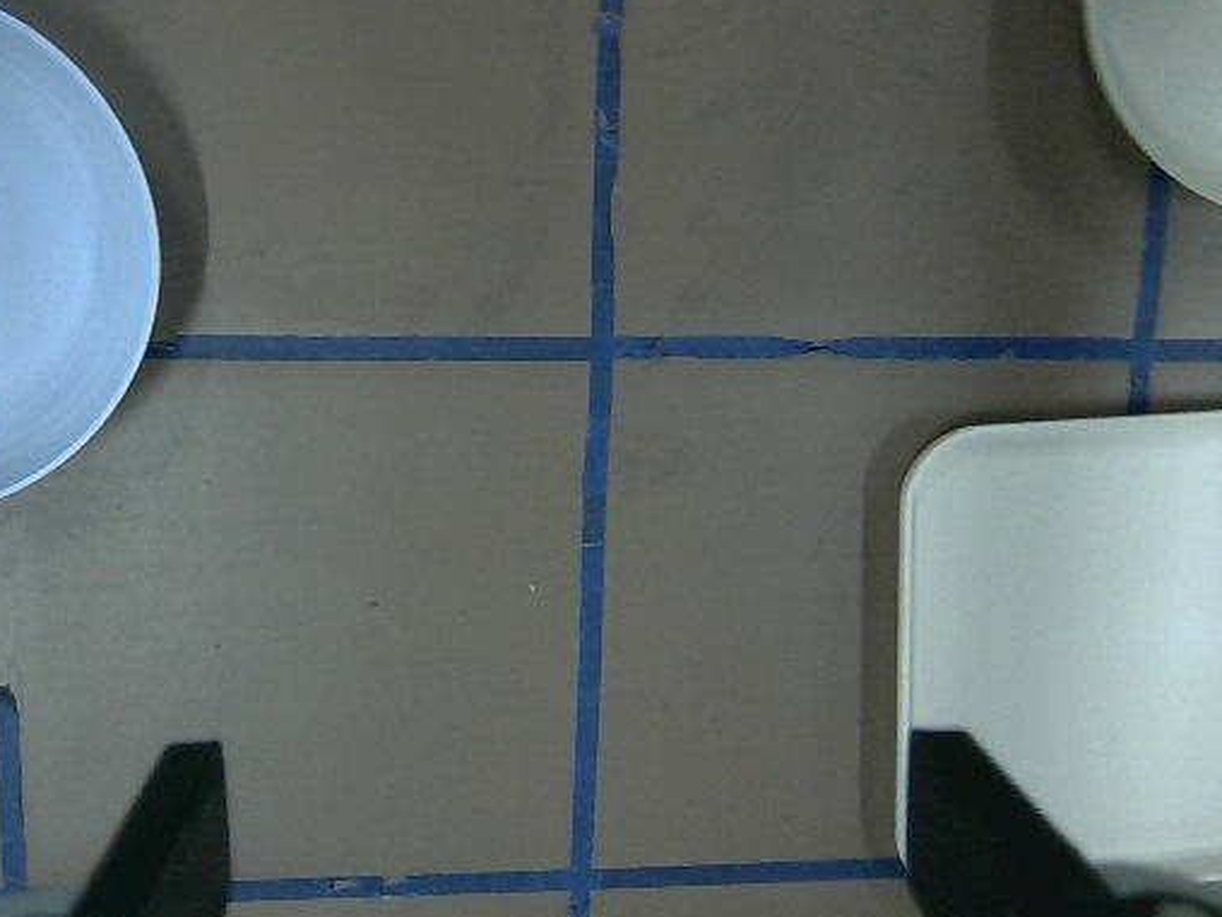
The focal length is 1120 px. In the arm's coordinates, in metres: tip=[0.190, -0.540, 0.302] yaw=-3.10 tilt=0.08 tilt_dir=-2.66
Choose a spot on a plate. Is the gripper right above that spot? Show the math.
Plate: pixel (15, 162)
Where the gripper would land: (452, 441)
Gap right in the image ≈ -0.166 m
Gap up in the image ≈ 0.117 m
Image right, in the arm's axes = (cos(yaw), sin(yaw)) = (cos(-3.10), sin(-3.10)) = (-0.999, -0.042)
Image up, in the arm's axes = (-sin(yaw), cos(yaw)) = (0.042, -0.999)
Move = gap right × image right + gap up × image up = -0.166 × (-0.999, -0.042) + 0.117 × (0.042, -0.999) = (0.171, -0.110) m
Target = tip + move = (0.190, -0.540) + (0.171, -0.110) = (0.361, -0.650) m
Distance to move = √(0.171² + (-0.110)²) = 0.203 m
Lined up (within 0.02 m)? 0.203 ≥ 0.02, so no
